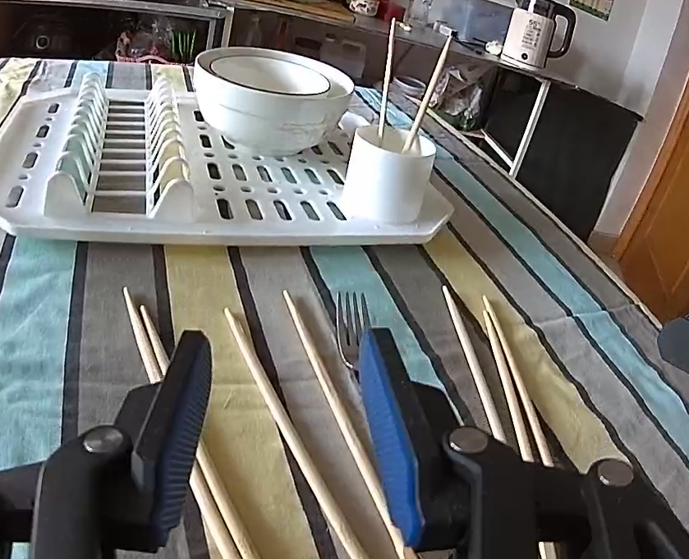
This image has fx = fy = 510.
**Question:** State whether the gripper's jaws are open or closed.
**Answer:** Open

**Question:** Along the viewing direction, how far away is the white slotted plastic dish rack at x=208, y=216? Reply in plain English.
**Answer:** Around 14.0 in.

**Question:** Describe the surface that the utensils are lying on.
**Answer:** They are on a table covered with a striped cloth in blue, grey, yellow and black.

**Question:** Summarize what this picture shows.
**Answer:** A gripper with blue-padded jaws is held over several pale chopsticks and a fork, with a white dish rack holding bowls and a cup behind them.

